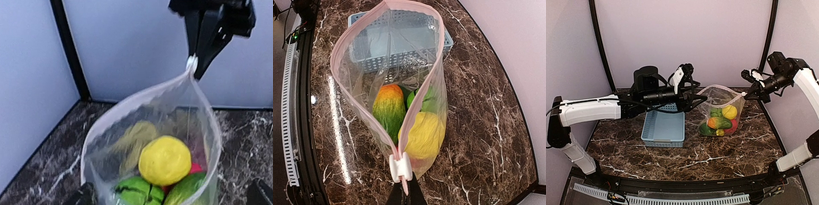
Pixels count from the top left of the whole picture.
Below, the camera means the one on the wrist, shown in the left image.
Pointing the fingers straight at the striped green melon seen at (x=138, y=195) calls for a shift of 0.041 m to the left and 0.174 m down.
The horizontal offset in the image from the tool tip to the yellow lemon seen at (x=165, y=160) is 0.006 m to the left.
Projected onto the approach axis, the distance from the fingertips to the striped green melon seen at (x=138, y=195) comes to 0.121 m.
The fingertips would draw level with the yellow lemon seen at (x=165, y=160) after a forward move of 0.157 m.
